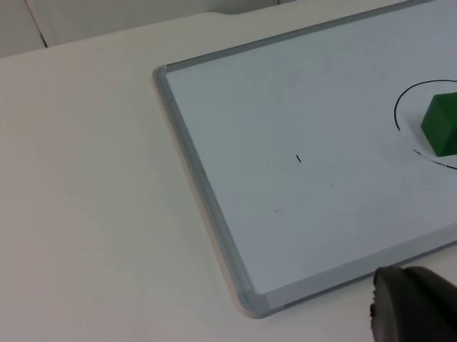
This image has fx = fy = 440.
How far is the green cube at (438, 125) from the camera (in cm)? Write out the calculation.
True size ≈ 6.9 cm
Opposite edges: (438, 94), (438, 156)
Size in the image = 156 − 94 = 62 px
Distance from the camera = focal length × true size ÷ size in the image = 440 × 6.9 ÷ 62 = 49.0 cm
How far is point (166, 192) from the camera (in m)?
0.493
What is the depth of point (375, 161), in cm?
50.1
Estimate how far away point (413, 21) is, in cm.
67.4
